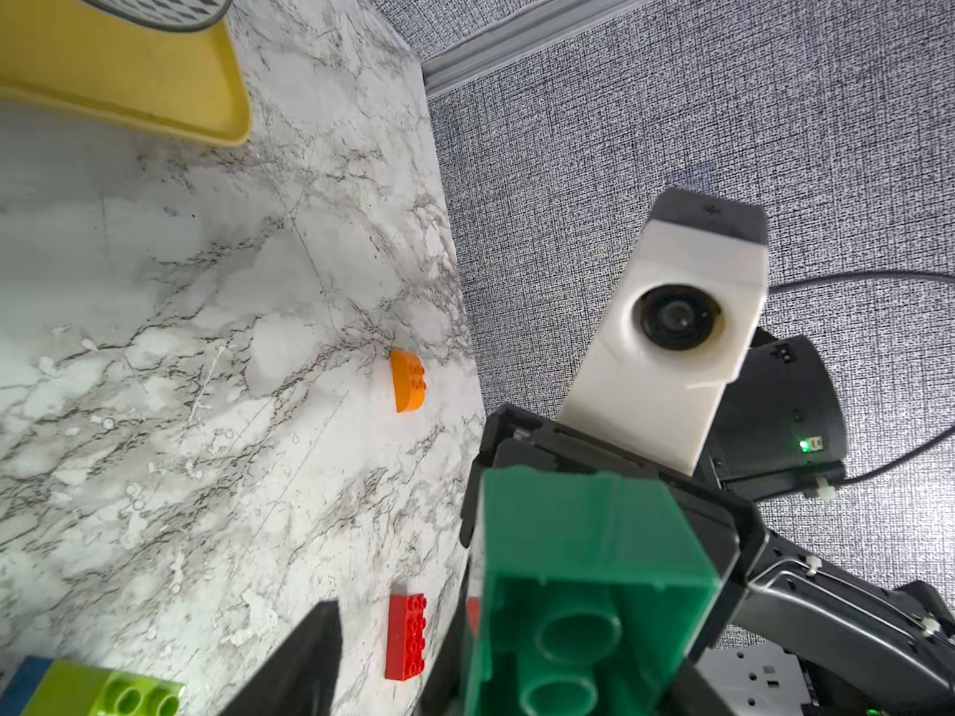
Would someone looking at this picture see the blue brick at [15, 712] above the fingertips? No.
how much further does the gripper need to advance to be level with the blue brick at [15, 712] Approximately 2 centimeters.
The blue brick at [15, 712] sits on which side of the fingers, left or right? Left.
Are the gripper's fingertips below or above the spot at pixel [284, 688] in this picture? Above.
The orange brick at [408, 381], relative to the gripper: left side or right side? Left.
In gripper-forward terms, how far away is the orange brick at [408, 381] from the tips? Approximately 32 centimeters.
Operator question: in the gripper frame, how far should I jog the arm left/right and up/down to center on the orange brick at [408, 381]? 6 centimeters left, 11 centimeters down.
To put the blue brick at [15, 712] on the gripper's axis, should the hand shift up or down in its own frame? Down.
